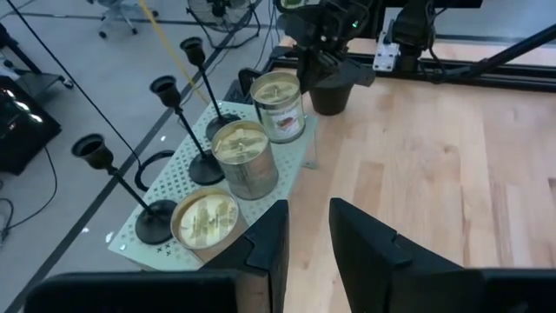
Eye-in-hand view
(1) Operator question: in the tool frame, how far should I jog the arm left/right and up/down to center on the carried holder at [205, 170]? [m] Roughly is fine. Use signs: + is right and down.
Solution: -0.13, 0.11
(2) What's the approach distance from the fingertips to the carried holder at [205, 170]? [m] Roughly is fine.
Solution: 0.31
